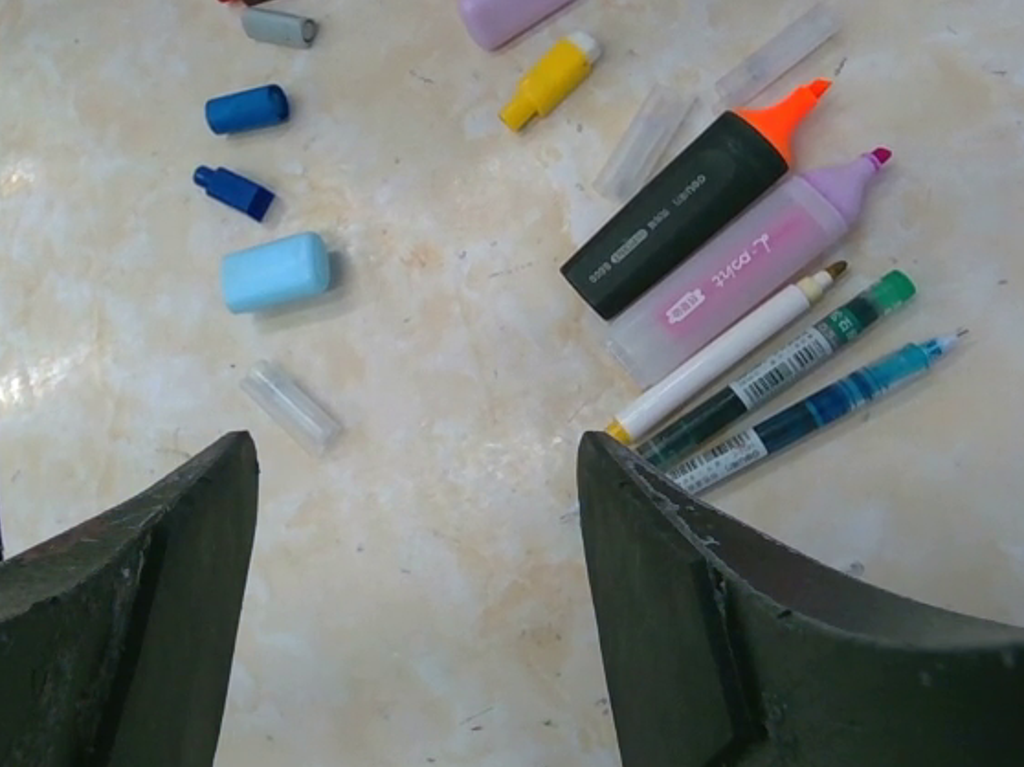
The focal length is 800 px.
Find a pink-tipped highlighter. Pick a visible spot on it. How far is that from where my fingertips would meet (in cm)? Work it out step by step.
Where the fingertips would meet: at (417, 453), depth ~ 14.9 cm
Pink-tipped highlighter: at (780, 235), depth ~ 23.7 cm
Forward = object depth - fingertip depth = 23.7 - 14.9 = 8.8 cm
Right of the fingertips ~ 10.6 cm
Down from the fingertips ~ -5.3 cm
Distance = sqrt(forward**2 + right**2 + down**2) = sqrt(8.8**2 + 10.6**2 + (-5.3)**2) = 14.8 cm
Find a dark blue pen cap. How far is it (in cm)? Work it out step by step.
Pixel: (252, 109)
Opposite edges: (206, 120), (286, 101)
Size in the image = sqrt((286 - 206)**2 + (120 - 101)**2) = 82 px
Physical size ~ 3.4 cm
Distance = focal length * physical size / size in the image = 800 * 3.4 / 82 = 33.2 cm
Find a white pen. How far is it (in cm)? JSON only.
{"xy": [663, 400], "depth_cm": 24.2}
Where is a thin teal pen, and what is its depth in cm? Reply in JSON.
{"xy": [905, 364], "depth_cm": 22.4}
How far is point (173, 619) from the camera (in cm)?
9.9
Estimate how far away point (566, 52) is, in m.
0.274
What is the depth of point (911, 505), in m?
0.223
